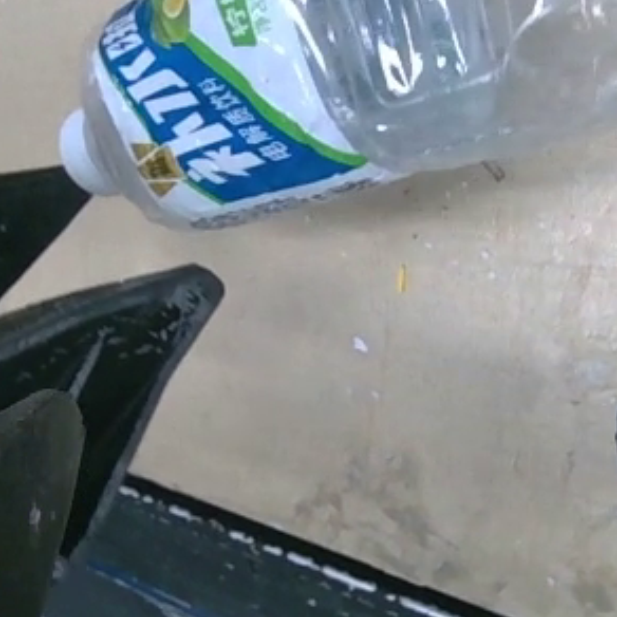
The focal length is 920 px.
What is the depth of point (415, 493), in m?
0.317
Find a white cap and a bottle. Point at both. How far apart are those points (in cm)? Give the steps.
White cap: at (75, 151), depth ≈ 25.1 cm
Bottle: at (461, 9), depth ≈ 16.7 cm
Gap in the image plane ≈ 9.7 cm
Depth gap = 25.1 − 16.7 = 8.4 cm
Straight-line distance = √(gap in the image plane² + depth gap²) = √(9.7² + 8.4²) = 12.8 cm
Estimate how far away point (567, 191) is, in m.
0.234
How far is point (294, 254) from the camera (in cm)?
30.4
